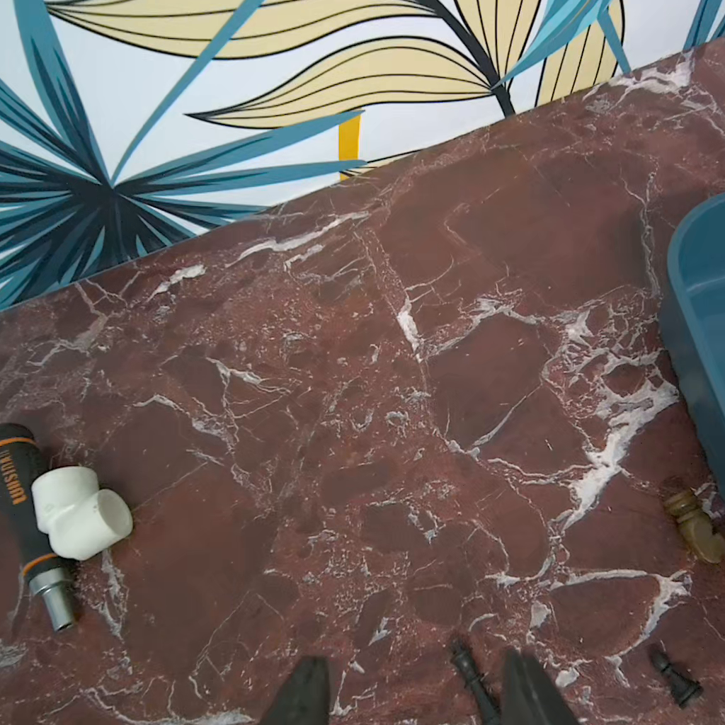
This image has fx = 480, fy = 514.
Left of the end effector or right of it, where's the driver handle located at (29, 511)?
left
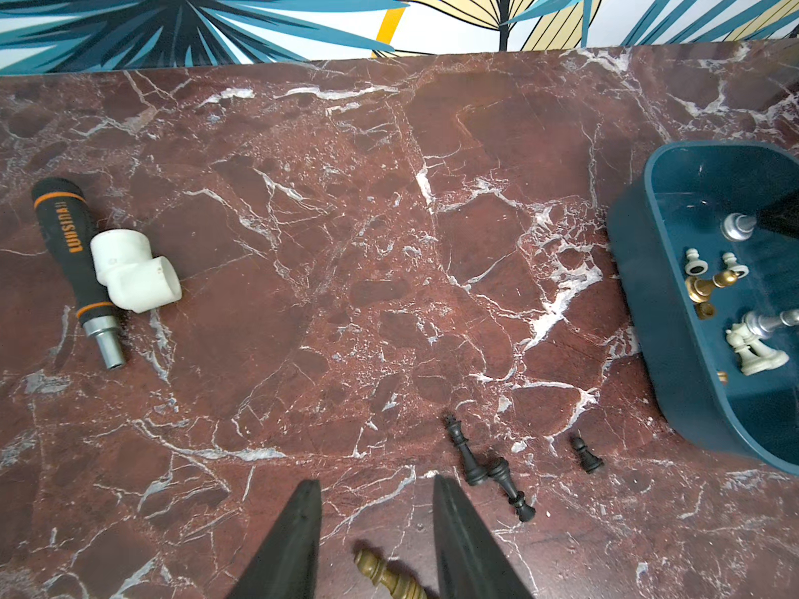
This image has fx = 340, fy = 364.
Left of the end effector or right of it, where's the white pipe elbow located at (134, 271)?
left
